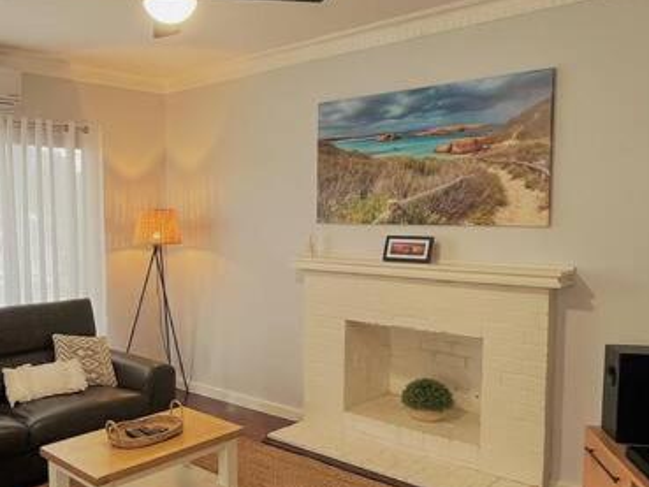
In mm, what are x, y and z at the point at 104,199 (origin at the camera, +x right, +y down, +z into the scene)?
(-1767, -337, 4812)

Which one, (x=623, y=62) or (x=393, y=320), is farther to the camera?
(x=393, y=320)

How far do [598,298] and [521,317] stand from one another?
0.37 m

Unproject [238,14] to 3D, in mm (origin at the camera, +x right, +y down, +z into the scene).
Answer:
(-521, -1273, 3595)

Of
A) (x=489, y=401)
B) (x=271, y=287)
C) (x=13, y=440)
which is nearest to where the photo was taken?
(x=13, y=440)

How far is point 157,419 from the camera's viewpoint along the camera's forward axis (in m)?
3.05

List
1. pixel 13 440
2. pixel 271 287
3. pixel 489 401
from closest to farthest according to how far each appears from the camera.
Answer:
1. pixel 13 440
2. pixel 489 401
3. pixel 271 287

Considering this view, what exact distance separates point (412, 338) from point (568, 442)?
116 centimetres

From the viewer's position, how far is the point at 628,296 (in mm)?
3344

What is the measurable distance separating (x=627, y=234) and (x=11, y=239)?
12.1ft

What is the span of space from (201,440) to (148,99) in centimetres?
320

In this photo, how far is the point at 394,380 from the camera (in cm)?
449

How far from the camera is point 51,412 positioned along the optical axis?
3.25 m

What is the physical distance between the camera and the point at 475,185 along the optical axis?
12.3ft

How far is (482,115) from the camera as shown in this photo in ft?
12.2

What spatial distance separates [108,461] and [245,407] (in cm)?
229

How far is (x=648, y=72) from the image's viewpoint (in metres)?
3.28

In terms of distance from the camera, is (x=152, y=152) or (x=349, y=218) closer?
(x=349, y=218)

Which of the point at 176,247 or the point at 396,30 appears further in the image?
the point at 176,247

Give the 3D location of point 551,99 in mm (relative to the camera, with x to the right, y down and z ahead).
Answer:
(1101, -719, 3507)

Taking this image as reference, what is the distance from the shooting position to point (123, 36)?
12.8 feet

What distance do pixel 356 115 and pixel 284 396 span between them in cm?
206

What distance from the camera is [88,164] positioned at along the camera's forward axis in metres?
4.64
